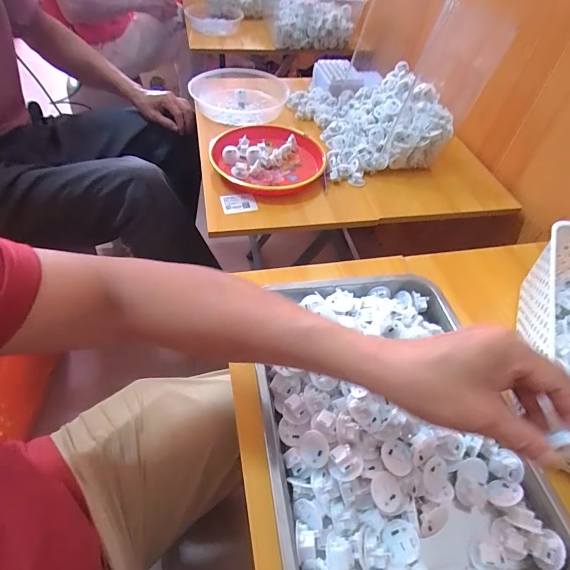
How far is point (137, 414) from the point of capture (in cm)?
44.8

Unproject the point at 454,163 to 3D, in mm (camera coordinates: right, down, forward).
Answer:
(376, -268, 817)

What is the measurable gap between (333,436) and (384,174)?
0.558 metres

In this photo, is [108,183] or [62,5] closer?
[108,183]

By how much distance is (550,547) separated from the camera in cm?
32.9

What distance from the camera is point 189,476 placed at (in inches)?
17.12

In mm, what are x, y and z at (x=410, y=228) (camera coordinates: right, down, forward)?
(313, -140, 921)

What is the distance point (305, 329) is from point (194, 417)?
255 mm

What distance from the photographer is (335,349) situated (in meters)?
0.267

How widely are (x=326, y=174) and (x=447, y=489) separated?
551 millimetres

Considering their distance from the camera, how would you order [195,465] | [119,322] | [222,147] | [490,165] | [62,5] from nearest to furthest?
[119,322] < [195,465] < [222,147] < [490,165] < [62,5]

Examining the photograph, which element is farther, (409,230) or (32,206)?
(409,230)

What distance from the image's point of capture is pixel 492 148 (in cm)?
81.3

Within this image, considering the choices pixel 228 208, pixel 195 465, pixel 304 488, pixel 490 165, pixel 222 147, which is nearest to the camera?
pixel 304 488

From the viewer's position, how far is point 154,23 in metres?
1.266

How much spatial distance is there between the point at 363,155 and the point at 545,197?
34.2cm

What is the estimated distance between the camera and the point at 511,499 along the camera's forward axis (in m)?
0.356

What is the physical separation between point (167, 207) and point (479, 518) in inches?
26.96

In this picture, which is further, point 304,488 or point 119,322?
point 304,488

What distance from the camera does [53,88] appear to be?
47.48 inches

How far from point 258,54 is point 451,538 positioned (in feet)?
4.456

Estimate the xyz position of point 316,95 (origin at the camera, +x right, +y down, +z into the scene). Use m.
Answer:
(0.080, -0.474, 0.924)

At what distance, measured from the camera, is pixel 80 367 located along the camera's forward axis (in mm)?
810
